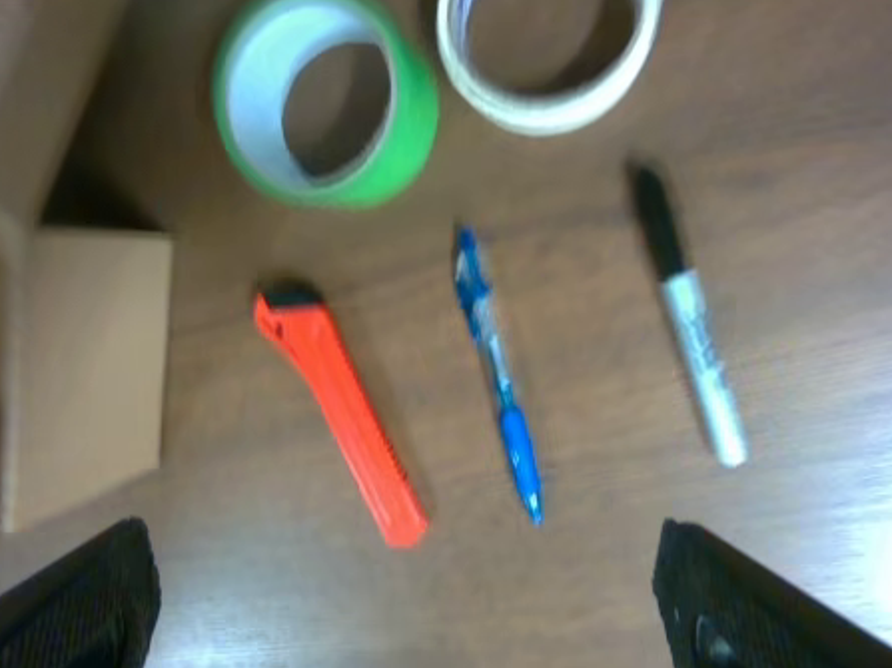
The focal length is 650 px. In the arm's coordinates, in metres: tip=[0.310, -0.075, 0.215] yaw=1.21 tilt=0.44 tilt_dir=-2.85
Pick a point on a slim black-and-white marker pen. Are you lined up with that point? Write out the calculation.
Slim black-and-white marker pen: pixel (681, 286)
Spot straight below the gripper: (541, 351)
Offset right in the picture ≈ 0.060 m
Offset up in the picture ≈ 0.032 m
Picture right, in the arm's axes = (cos(yaw), sin(yaw)) = (cos(1.21), sin(1.21)) = (0.353, 0.936)
Picture up, in the arm's axes = (-sin(yaw), cos(yaw)) = (-0.936, 0.353)
Move = offset right × picture right + offset up × picture up = 0.060 × (0.353, 0.936) + 0.032 × (-0.936, 0.353) = (-0.009, 0.067) m
Goal = tip + move = (0.310, -0.075) + (-0.009, 0.067) = (0.301, -0.008) m
Distance to move = √((-0.009)² + 0.067²) = 0.068 m
Lined up (within 0.02 m)? 0.068 ≥ 0.02, so no
